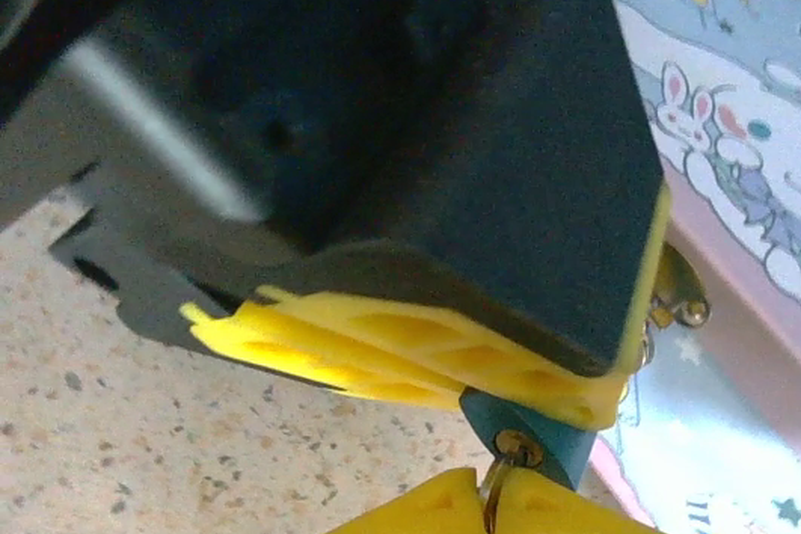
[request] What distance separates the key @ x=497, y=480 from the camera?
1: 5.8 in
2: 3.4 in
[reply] 2
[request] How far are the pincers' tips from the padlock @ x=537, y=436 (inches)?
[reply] 0.5 in
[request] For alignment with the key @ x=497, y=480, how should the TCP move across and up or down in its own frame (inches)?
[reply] 0.0 in to the right, 0.3 in up
